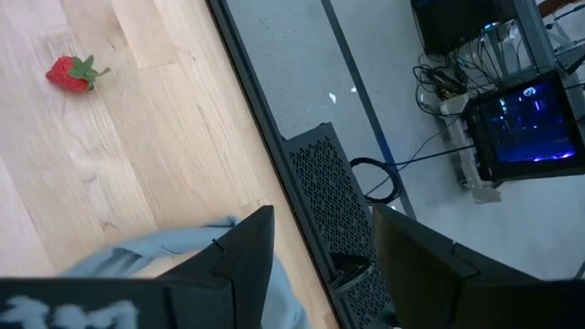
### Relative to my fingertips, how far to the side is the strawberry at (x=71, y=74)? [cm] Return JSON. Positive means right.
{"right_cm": -22.3}

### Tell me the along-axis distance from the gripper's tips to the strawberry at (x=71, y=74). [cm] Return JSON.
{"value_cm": 19.9}

